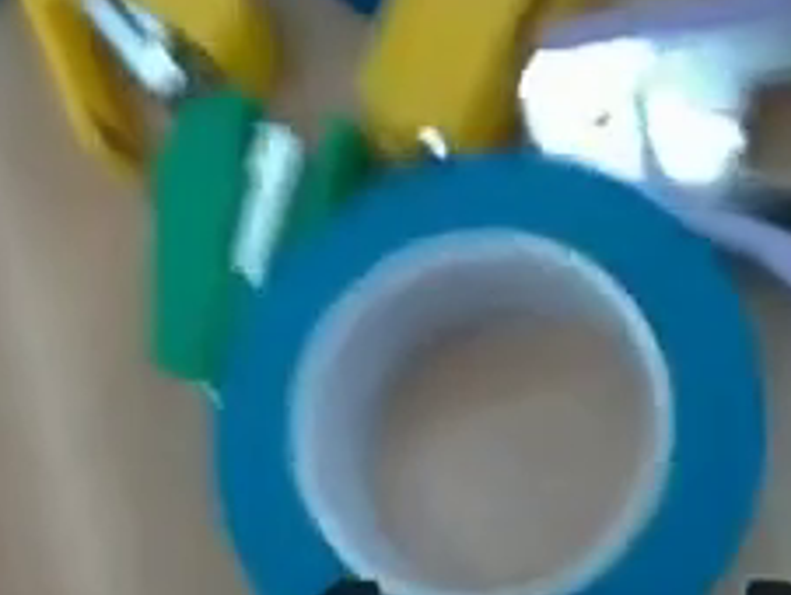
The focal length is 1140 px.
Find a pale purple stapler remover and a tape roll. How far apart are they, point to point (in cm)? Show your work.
Pale purple stapler remover: at (649, 71), depth ≈ 13.9 cm
Tape roll: at (484, 239), depth ≈ 12.8 cm
Offset in the image plane ≈ 3.0 cm
Depth offset = 13.9 - 12.8 = 1.1 cm
Straight-line distance = √(offset in the image plane² + depth offset²) = √(3.0² + 1.1²) = 3.2 cm
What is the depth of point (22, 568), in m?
0.157
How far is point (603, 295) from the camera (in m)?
0.125
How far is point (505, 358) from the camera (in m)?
0.149
